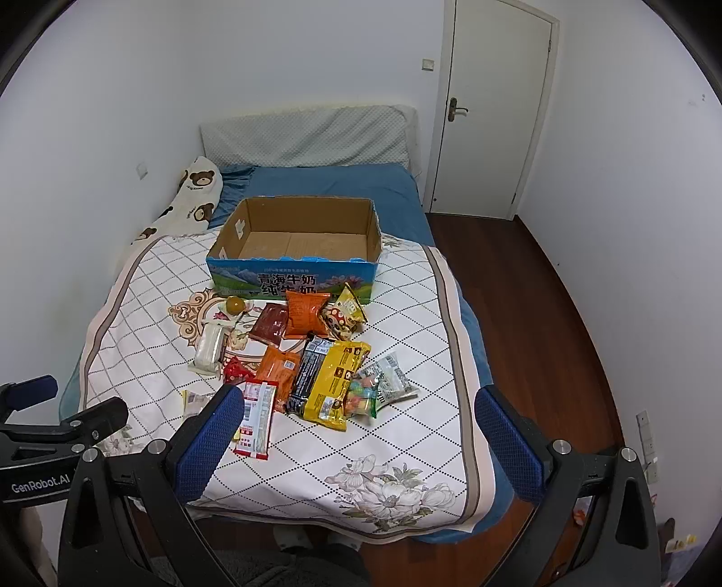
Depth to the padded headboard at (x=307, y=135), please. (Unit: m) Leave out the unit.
1.60
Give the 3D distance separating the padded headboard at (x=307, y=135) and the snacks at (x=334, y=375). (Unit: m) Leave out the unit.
1.74
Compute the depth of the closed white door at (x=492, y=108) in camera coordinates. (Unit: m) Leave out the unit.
1.45
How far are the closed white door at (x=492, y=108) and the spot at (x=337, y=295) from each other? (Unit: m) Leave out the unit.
1.93
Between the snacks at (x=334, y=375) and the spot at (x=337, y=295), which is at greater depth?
spot at (x=337, y=295)
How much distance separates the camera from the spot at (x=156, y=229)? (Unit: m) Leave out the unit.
1.14
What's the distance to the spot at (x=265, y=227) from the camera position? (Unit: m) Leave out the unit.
0.69
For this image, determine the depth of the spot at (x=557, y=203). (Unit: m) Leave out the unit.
1.57
